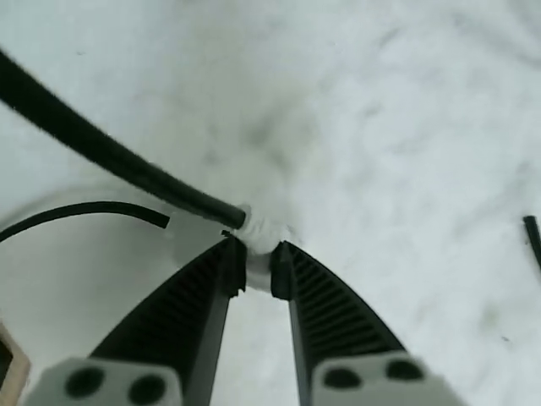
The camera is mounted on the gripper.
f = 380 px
In this picture, how far from the camera is point (59, 266)?
16.3 cm
What distance separates the small white two-prong plug located at (259, 240) from the camera?
13.5 cm
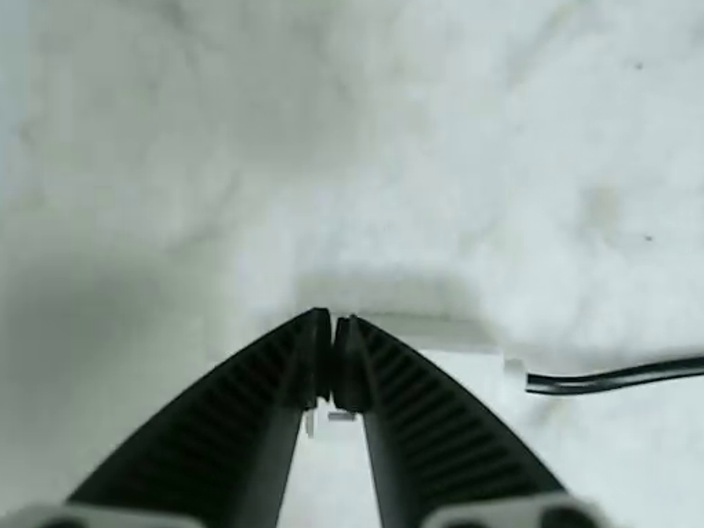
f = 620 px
In this picture, how far from the camera is point (607, 244)?
15.8 cm
What distance separates the small white plug located at (435, 332) from the camera?
15.9 cm
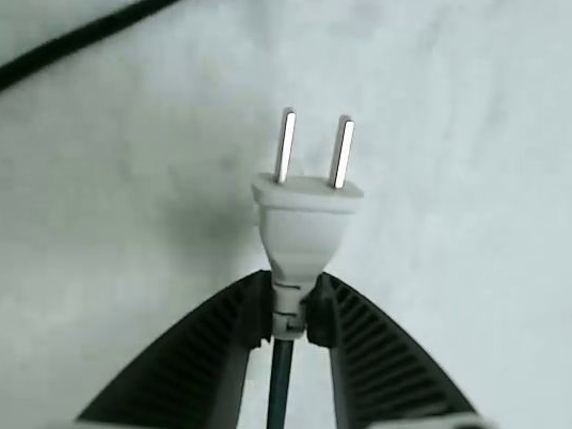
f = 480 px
In this picture, how far from the camera is point (72, 265)?
14.8 cm
What distance separates point (33, 111) from the camera?
14.0 cm
